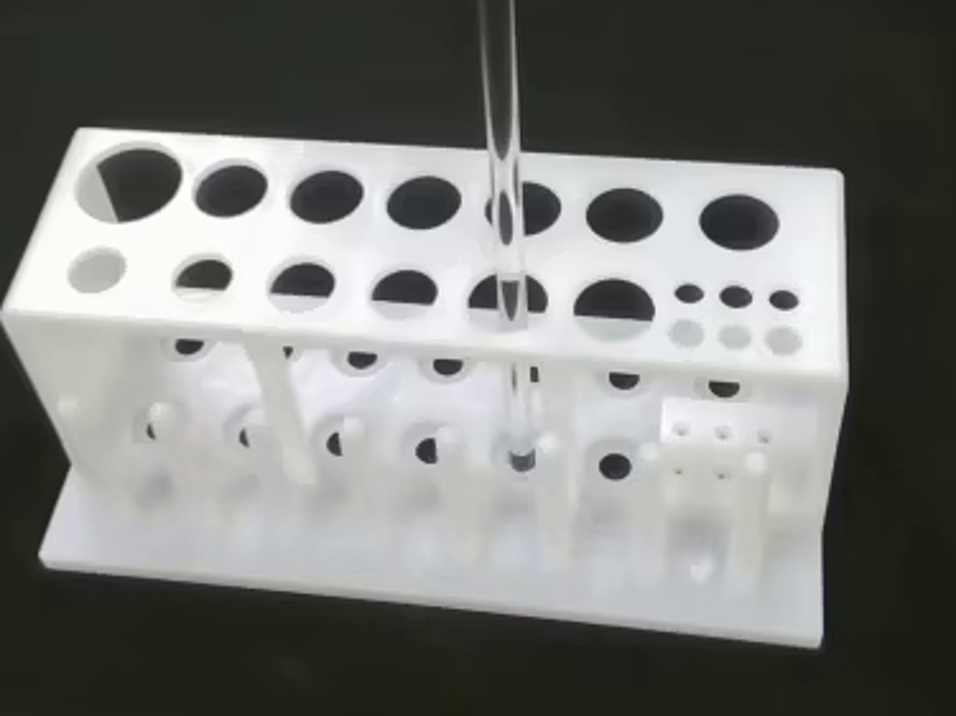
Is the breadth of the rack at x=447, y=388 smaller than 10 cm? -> No.
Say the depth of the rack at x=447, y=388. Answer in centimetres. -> 49.8
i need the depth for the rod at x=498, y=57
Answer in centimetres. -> 36.5
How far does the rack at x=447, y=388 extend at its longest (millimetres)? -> 225
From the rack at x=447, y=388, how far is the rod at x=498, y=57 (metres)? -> 0.165
